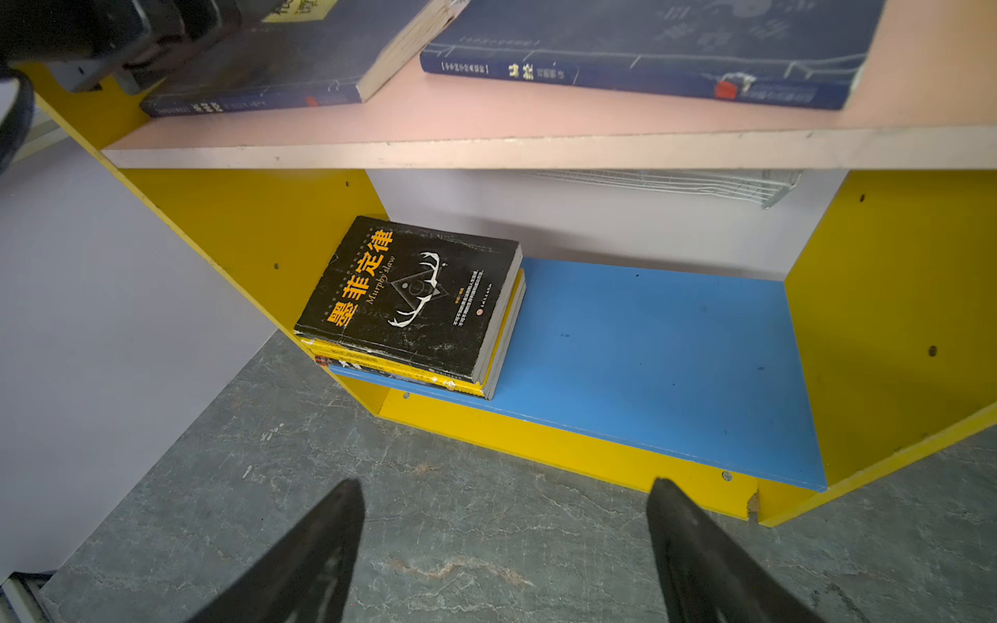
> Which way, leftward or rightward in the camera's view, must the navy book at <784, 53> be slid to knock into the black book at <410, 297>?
leftward
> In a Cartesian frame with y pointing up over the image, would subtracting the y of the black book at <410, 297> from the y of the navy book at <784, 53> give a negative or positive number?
positive
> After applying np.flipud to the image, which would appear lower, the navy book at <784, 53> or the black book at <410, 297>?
the navy book
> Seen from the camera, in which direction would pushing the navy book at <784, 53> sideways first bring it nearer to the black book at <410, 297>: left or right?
left
